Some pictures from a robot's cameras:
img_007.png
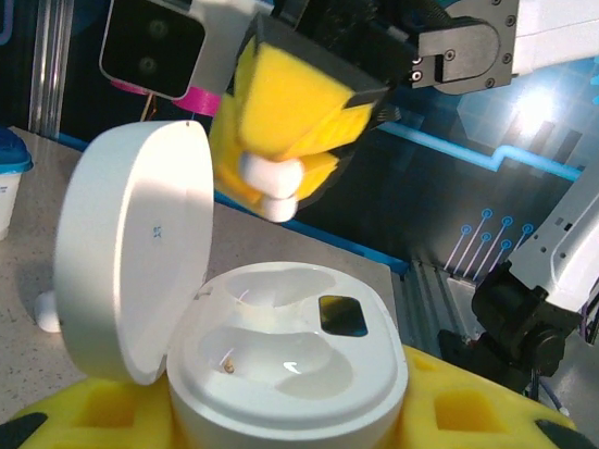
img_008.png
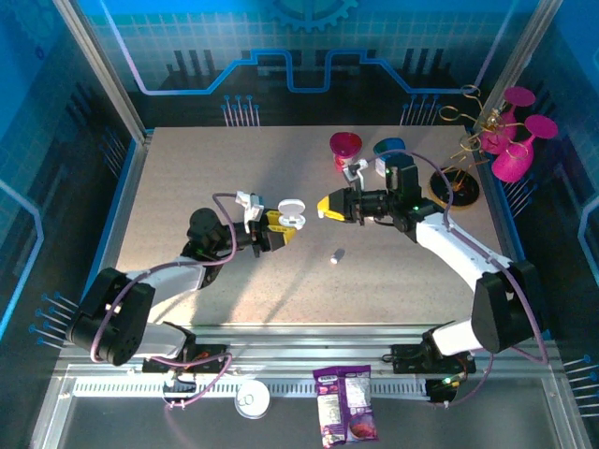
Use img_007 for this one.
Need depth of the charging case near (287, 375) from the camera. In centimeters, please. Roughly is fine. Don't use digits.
Seven centimetres.
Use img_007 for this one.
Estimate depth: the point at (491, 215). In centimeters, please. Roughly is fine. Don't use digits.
Seventy-three centimetres.
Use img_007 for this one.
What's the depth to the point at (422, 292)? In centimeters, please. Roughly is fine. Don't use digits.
Sixty-seven centimetres.
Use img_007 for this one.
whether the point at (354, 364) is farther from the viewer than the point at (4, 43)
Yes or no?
No.
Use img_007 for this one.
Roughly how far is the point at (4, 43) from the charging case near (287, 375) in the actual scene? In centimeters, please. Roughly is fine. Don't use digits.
Eighty centimetres.
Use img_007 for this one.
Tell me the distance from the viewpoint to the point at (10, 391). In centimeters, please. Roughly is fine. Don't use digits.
Thirty centimetres.
